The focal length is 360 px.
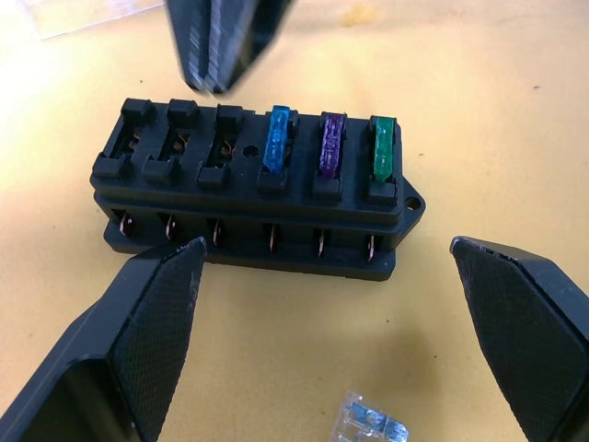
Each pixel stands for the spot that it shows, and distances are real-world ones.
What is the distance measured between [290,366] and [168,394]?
0.133ft

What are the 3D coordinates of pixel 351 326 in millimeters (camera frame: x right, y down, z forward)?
(17, 33, 113)

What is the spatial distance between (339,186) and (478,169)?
0.230 feet

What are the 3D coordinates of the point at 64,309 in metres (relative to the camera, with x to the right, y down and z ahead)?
(-0.073, 0.028, 0.115)

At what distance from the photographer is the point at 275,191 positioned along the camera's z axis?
0.104 m

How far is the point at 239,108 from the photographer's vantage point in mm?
116

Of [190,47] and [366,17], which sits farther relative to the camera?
[366,17]

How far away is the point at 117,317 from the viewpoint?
2.37 inches

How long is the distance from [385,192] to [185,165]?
59 millimetres

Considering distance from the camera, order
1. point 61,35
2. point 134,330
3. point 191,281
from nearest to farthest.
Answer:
1. point 134,330
2. point 191,281
3. point 61,35

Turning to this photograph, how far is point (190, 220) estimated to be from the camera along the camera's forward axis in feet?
0.374

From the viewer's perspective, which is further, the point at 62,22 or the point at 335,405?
the point at 62,22

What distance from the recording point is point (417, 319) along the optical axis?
0.368 feet

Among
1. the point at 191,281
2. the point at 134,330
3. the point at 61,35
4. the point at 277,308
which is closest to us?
the point at 134,330

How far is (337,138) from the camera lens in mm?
109

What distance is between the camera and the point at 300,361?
10.8cm

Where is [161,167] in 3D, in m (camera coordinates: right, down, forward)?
(-0.038, -0.015, 0.105)

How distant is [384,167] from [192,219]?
0.059 meters

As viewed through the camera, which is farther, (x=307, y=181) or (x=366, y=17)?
(x=366, y=17)

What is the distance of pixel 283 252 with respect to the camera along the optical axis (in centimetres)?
11.7

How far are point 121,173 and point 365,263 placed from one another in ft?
0.255

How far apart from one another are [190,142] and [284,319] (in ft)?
0.206

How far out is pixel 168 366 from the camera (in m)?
0.075
